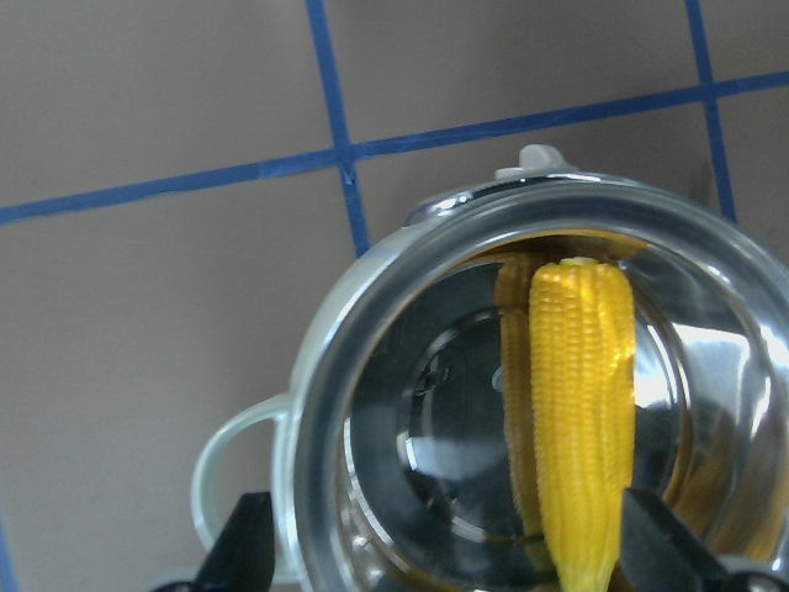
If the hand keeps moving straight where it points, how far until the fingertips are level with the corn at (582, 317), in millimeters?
109 mm

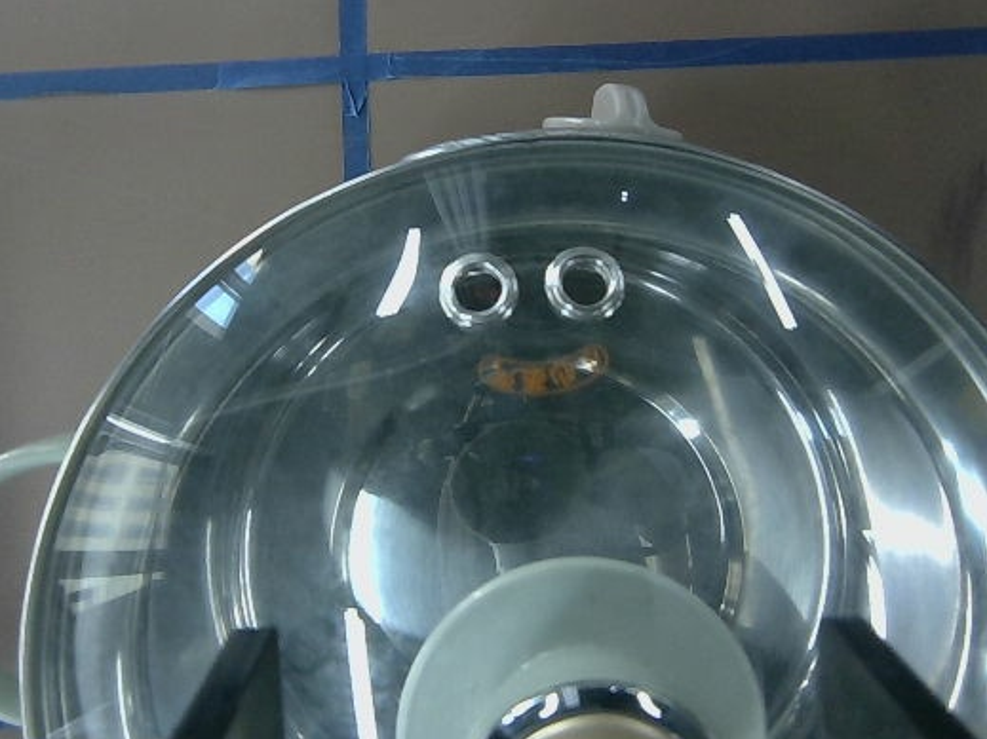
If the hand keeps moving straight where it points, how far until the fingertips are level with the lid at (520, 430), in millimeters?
132 mm

